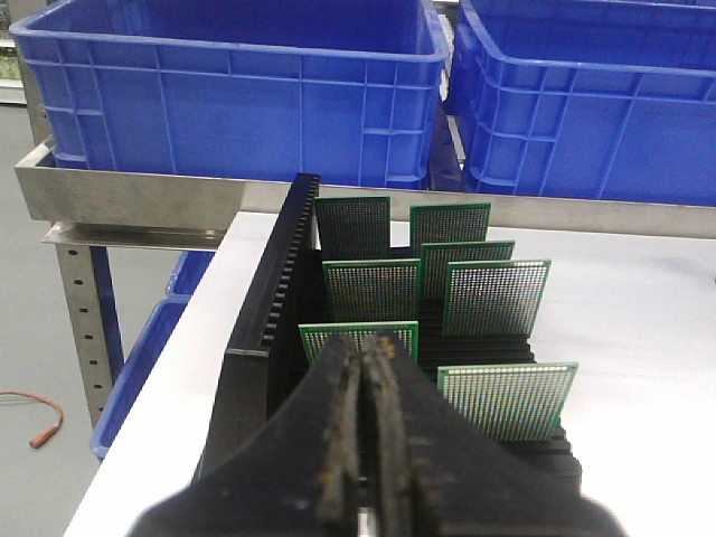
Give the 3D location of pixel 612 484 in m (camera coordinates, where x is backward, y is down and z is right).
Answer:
(-0.313, 0.135, 0.143)

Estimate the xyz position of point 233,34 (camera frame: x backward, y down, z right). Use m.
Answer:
(-0.791, -0.302, -0.179)

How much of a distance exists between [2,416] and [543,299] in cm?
121.4

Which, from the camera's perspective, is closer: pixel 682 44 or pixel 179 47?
pixel 179 47

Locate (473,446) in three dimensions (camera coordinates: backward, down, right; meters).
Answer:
(-0.071, 0.026, 0.015)

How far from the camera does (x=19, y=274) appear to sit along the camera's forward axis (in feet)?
5.506

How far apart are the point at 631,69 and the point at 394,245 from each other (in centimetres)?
27.6

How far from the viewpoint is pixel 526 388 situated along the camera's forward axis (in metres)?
0.262

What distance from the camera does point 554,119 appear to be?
55.4 cm

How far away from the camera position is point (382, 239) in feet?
1.462

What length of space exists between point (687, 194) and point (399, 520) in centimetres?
65.6

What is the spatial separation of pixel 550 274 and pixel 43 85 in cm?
51.9

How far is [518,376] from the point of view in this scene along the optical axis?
25.4 cm

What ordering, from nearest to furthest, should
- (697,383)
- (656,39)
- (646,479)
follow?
1. (646,479)
2. (697,383)
3. (656,39)

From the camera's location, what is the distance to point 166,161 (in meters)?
0.585

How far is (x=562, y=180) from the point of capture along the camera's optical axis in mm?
595

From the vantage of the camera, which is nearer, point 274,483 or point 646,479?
point 274,483

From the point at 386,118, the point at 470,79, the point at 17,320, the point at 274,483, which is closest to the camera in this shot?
the point at 274,483

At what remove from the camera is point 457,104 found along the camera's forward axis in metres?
0.742

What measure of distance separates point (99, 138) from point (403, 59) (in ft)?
1.045

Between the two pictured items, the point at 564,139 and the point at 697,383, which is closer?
the point at 697,383

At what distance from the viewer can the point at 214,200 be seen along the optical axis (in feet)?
1.959

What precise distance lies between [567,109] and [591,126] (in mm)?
34
